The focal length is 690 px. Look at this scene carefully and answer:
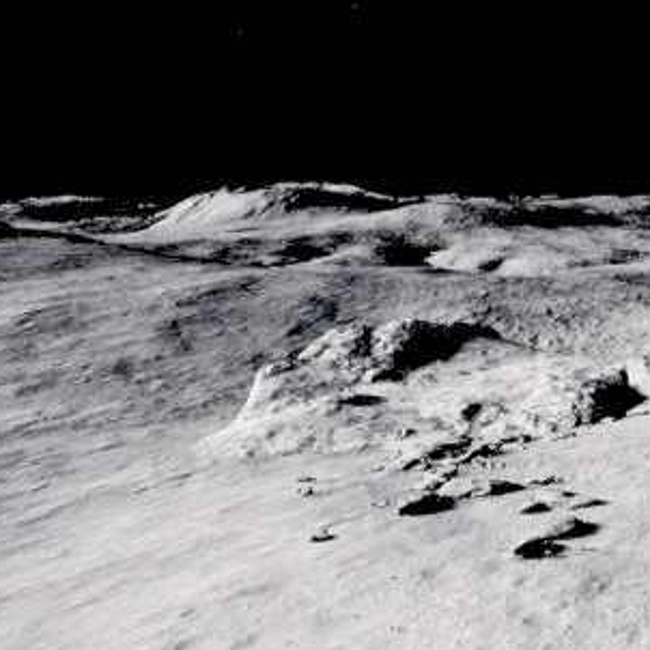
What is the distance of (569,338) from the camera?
6213 cm

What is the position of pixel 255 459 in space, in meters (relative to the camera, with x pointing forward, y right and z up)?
(29.79, -2.91, -5.89)

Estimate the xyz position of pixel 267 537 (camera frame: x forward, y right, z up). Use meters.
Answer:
(16.34, -1.30, -5.07)

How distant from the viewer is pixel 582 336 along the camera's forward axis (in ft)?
204

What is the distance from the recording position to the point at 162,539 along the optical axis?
58.7 ft

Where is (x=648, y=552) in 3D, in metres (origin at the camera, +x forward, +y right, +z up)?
(10.69, 5.23, -3.68)

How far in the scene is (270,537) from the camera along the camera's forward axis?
1629 centimetres

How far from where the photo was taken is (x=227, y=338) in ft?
233

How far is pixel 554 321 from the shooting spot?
2730 inches

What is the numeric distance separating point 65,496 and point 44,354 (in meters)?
46.1

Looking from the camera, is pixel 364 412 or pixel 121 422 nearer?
pixel 364 412

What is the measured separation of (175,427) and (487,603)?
109 ft

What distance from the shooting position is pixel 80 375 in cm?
5946

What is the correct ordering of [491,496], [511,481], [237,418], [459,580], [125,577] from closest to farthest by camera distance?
[459,580] < [125,577] < [491,496] < [511,481] < [237,418]

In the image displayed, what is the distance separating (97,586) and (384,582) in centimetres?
648

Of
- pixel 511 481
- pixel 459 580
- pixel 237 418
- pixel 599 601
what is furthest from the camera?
pixel 237 418

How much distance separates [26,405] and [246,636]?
44444 mm

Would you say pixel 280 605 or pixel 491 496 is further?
pixel 491 496

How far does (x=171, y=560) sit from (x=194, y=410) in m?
31.5

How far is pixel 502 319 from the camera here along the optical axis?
2858 inches

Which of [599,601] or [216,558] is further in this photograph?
[216,558]

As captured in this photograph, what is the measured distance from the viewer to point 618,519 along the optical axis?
12597 millimetres

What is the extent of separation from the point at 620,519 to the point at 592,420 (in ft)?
47.4
